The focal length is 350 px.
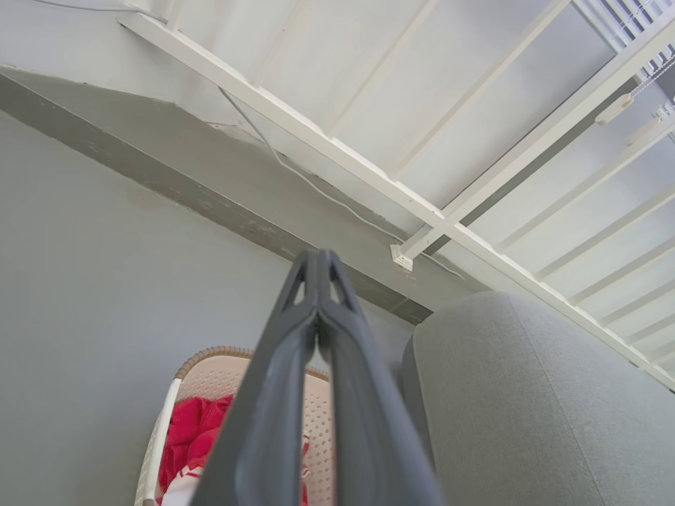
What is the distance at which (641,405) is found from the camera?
1.885 feet

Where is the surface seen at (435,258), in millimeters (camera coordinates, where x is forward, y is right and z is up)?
(1187, 325, -16)

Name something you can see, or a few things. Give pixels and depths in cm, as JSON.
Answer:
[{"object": "basket", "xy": [206, 373], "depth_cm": 42.8}]

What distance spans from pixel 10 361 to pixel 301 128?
2.049 feet

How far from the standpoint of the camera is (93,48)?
582 mm

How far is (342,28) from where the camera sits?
810 millimetres

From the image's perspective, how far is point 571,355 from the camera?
1.891ft

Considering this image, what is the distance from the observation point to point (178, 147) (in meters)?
0.69

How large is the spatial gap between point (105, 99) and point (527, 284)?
1191 millimetres

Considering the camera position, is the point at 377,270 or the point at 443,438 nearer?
the point at 443,438

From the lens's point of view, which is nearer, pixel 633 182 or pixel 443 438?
pixel 443 438

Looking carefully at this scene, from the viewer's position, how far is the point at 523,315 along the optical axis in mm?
617

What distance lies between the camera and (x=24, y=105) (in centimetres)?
54.1

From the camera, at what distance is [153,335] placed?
0.50m

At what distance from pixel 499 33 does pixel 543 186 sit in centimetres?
46.2

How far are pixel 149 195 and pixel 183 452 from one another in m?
0.48

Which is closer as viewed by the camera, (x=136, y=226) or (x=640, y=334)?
(x=136, y=226)

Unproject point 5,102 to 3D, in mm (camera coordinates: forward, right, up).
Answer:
(535, -601, 272)
